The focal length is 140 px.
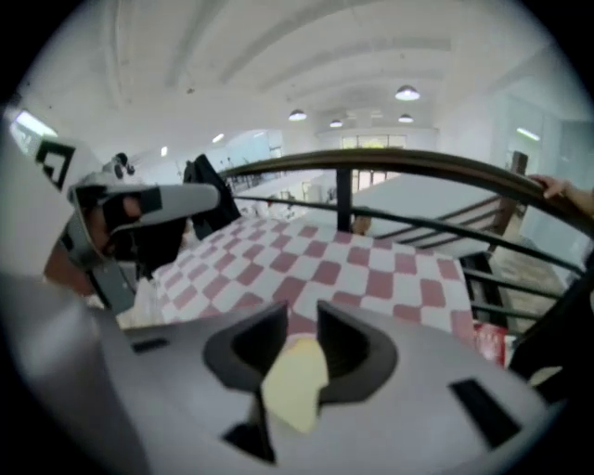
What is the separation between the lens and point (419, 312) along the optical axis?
0.22m

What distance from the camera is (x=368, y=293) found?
11.39 inches

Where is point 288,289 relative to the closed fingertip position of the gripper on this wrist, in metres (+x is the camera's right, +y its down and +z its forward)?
(-0.024, 0.085, 0.229)

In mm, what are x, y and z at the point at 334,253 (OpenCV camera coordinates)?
(104, 59, 420)

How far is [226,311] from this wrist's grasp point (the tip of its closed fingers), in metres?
0.29

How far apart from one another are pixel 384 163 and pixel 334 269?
0.36m

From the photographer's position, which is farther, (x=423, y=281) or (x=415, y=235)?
(x=415, y=235)

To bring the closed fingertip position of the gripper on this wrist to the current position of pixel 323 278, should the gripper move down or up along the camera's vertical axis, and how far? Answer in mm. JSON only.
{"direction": "down", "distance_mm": 61}

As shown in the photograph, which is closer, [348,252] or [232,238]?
[348,252]

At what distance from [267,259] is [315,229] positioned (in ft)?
0.72

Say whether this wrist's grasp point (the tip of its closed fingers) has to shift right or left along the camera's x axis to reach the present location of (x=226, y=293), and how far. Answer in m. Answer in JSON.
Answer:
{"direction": "left", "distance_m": 0.196}

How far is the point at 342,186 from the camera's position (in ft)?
1.66

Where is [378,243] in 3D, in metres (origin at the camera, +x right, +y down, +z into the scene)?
(0.253, 0.029, 0.423)

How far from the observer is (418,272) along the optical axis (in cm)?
29.9

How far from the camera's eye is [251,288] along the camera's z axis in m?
0.35

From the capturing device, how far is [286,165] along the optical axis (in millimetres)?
604

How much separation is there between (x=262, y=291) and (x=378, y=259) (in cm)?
33.1

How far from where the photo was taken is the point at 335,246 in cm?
44.7

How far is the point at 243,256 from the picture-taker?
475 mm

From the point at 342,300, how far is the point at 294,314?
11.1 cm

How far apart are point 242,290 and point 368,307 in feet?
1.03

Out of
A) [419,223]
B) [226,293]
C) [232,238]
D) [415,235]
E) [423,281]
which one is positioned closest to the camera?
[423,281]

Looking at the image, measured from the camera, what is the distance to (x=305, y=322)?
259 mm

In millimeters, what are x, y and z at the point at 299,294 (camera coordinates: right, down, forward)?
(-3, 143, 319)

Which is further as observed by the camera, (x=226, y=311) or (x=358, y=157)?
(x=358, y=157)

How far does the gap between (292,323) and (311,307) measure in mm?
53

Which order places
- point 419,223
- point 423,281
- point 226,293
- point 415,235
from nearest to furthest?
1. point 423,281
2. point 226,293
3. point 419,223
4. point 415,235
